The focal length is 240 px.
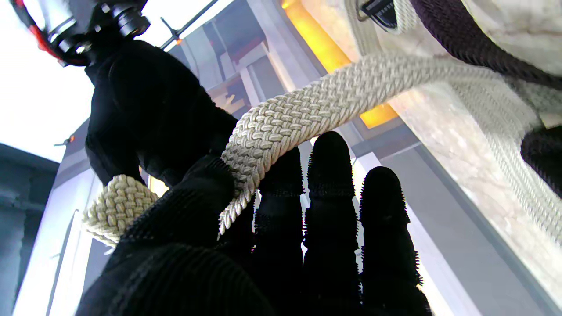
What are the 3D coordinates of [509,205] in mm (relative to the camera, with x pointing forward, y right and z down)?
(282, 280, 47)

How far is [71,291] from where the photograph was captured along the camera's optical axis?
60.0 centimetres

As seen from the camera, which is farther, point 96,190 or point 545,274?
point 96,190

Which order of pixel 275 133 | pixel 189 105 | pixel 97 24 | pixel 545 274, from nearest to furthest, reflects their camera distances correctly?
pixel 275 133 → pixel 97 24 → pixel 189 105 → pixel 545 274

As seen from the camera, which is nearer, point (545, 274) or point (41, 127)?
point (545, 274)

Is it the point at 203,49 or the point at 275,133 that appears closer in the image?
the point at 275,133

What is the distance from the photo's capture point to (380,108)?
51.6 cm

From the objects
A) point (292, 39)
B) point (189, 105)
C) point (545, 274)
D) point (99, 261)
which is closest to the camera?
point (189, 105)

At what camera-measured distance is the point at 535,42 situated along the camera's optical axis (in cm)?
15.0

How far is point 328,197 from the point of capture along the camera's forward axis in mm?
115

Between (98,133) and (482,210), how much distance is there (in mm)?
483

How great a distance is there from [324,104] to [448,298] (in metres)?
0.377

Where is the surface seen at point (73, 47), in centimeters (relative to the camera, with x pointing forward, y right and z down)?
(15.1, -12.8, -7.6)

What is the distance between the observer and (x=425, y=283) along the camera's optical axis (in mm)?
348

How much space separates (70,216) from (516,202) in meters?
1.055

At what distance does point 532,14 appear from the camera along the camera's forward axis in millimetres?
143

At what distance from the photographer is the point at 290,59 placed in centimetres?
68.6

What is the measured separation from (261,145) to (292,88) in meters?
0.561

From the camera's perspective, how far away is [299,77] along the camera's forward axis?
2.097 feet

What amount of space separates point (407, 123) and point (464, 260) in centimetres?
25.4

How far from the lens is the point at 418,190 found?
1.355 ft

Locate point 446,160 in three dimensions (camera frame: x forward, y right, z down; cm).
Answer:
(38.9, 28.0, -0.9)
